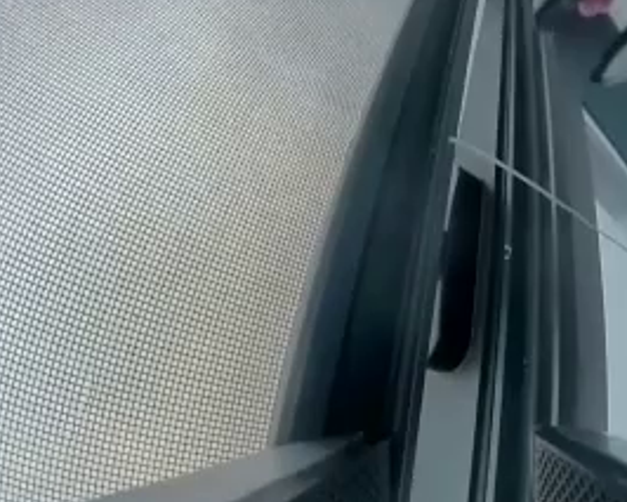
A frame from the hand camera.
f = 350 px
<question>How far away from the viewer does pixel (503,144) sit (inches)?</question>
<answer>7.6 inches</answer>
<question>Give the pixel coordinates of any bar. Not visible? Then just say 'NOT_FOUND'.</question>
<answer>(470,375)</answer>
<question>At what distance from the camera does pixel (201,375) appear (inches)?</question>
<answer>5.9 inches</answer>
